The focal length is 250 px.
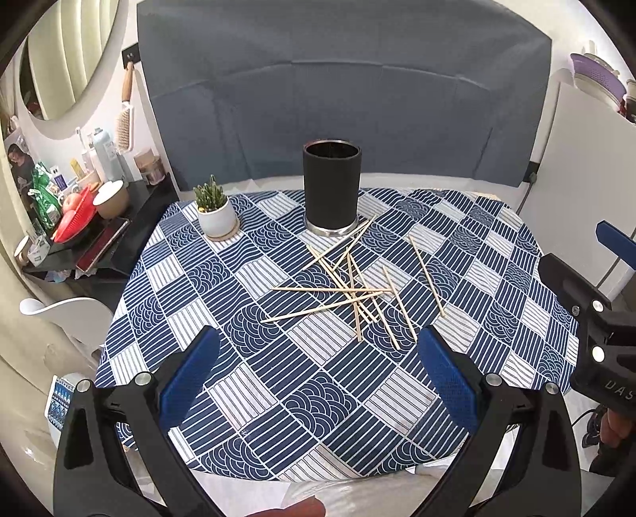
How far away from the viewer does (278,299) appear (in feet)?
1.256

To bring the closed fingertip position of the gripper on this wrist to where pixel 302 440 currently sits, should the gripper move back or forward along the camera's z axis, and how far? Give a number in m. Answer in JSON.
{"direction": "forward", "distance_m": 0.109}

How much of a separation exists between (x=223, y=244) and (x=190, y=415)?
0.330m

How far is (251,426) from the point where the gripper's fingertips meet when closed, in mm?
223

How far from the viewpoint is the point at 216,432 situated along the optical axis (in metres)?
0.238

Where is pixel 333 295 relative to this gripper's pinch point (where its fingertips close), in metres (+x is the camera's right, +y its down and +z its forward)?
(0.026, 0.023, 0.258)

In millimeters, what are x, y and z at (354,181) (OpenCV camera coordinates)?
(67, -138, 420)

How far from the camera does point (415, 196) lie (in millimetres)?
575

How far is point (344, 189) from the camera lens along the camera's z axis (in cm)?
41.6

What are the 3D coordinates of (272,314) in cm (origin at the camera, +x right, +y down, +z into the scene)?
(-6.8, 8.4, 36.5)

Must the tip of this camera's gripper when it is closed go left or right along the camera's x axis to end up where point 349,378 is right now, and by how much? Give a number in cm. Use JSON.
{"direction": "right", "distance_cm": 4.3}

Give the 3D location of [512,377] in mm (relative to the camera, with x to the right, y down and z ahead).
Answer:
(309, 186, 261)

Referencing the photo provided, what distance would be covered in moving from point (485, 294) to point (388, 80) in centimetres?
51.0

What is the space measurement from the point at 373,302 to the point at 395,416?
180mm

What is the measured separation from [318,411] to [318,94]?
0.610 metres

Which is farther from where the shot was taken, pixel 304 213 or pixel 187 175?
pixel 187 175

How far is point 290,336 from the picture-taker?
341 millimetres

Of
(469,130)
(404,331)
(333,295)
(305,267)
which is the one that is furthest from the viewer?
(469,130)

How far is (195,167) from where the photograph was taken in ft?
1.942

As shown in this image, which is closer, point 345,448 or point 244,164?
point 345,448

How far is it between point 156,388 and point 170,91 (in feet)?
2.172

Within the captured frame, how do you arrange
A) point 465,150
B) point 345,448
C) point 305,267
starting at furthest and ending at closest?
point 465,150 → point 305,267 → point 345,448

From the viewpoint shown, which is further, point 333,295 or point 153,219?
point 153,219

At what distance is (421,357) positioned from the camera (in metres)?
0.104

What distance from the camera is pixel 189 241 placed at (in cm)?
48.4

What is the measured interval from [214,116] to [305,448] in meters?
0.682

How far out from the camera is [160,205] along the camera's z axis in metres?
0.564
